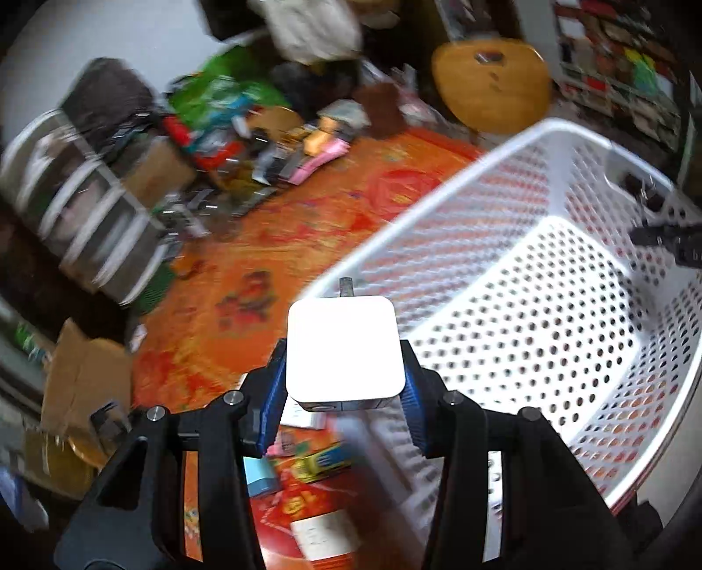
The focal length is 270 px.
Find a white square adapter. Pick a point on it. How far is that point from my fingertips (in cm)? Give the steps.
Where the fingertips would meet: pixel (342, 348), depth: about 13.1 cm
White square adapter: pixel (345, 357), depth: about 9.9 cm
Ahead = object depth - fingertip depth = 9.9 - 13.1 = -3.2 cm
Right of the fingertips: about 0.1 cm
Down from the fingertips: about -0.5 cm
Straight-line distance = sqrt(ahead^2 + right^2 + down^2) = sqrt((-3.2)^2 + 0.1^2 + (-0.5)^2) = 3.2 cm
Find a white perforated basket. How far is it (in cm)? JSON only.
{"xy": [517, 283], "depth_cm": 23.0}
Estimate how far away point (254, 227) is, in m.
0.53
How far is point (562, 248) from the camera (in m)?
0.22
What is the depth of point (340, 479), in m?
0.22
